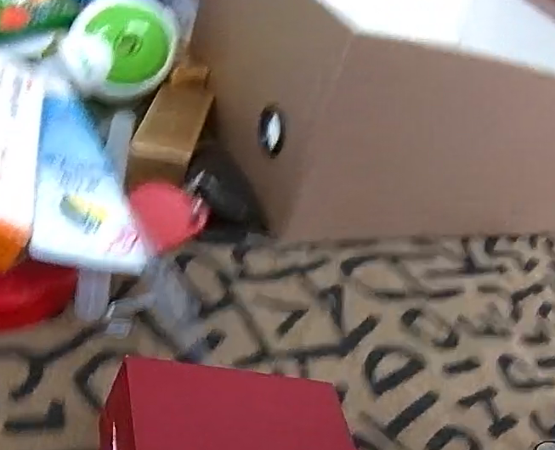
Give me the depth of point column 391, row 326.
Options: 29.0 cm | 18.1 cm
29.0 cm
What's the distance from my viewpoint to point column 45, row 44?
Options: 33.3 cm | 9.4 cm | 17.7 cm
33.3 cm
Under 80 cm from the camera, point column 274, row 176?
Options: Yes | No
Yes
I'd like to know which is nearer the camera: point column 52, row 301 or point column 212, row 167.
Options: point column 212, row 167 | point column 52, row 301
point column 52, row 301
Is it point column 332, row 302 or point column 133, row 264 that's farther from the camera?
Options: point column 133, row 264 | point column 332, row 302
point column 332, row 302
